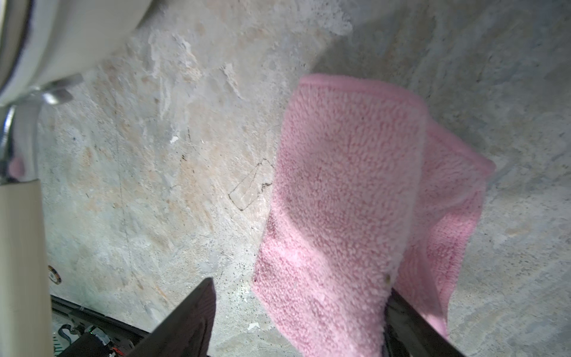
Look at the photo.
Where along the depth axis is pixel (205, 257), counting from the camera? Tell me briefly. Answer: Relative to the camera, pixel (205, 257) sits at a depth of 21.9 cm.
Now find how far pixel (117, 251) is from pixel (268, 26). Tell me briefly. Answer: The distance of pixel (268, 26) from pixel (117, 251) is about 33.8 cm.
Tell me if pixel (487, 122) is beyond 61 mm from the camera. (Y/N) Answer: Y.
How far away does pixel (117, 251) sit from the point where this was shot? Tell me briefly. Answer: The distance between the lens and pixel (117, 251) is 28.4 cm.
